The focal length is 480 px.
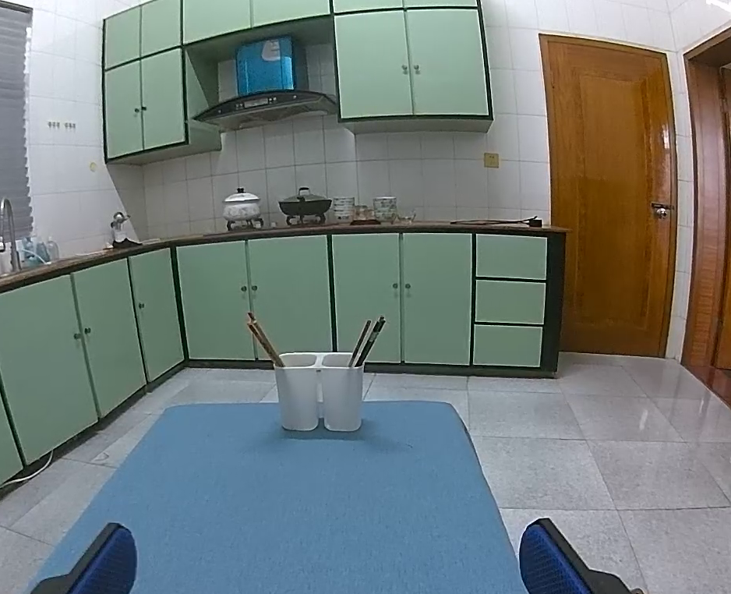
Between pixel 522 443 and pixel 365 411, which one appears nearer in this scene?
pixel 365 411

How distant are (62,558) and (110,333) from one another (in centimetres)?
183.4

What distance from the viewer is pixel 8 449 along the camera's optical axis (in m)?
1.39

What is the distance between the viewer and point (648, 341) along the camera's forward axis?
9.302 ft

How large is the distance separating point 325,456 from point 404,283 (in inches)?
71.17

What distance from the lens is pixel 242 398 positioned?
2291 mm

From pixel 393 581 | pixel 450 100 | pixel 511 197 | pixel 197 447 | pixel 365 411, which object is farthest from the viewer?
pixel 511 197

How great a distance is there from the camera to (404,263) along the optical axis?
247.1cm

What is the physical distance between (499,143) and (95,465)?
2.76 metres

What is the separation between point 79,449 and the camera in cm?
173.8

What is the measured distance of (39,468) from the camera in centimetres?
155.0

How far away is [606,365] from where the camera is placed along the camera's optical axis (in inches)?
104.98

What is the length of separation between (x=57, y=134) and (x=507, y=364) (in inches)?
114.38

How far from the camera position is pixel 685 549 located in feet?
3.44

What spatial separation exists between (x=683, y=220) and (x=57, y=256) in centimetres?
378.4

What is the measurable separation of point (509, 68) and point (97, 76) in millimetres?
2613

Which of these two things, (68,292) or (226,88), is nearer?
(68,292)

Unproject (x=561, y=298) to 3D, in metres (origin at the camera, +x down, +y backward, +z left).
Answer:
(-0.025, -2.356, -1.018)

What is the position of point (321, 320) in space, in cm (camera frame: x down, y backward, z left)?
(12.9, -261.4, 24.0)

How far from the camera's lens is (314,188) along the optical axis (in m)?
3.03

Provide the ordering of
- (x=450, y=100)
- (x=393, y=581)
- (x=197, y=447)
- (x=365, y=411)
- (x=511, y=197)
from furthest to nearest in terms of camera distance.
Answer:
1. (x=511, y=197)
2. (x=450, y=100)
3. (x=365, y=411)
4. (x=197, y=447)
5. (x=393, y=581)

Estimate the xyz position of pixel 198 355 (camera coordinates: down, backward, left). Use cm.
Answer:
(34.1, -279.2, 102.0)

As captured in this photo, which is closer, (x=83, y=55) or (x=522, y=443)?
(x=522, y=443)
